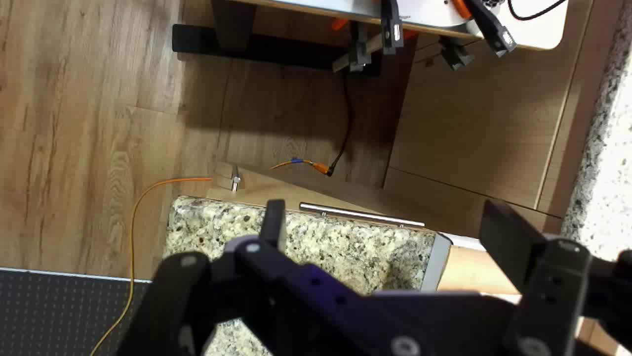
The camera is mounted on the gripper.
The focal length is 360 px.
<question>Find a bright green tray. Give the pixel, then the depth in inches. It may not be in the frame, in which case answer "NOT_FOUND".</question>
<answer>NOT_FOUND</answer>
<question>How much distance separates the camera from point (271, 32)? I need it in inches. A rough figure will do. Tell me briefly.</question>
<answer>Point (271, 32) is at a depth of 48 inches.</answer>
